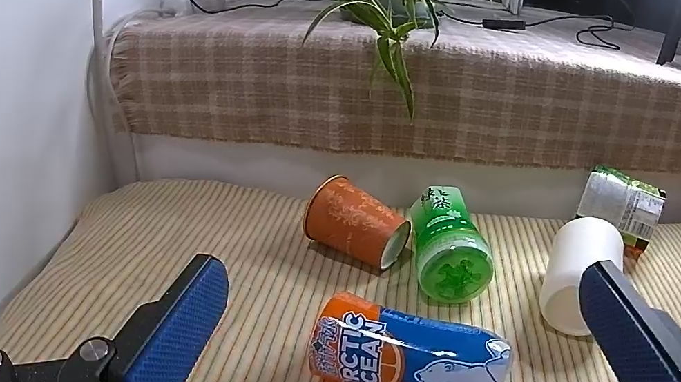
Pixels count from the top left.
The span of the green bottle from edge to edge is 5.9 cm.
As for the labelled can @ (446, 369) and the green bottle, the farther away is the green bottle.
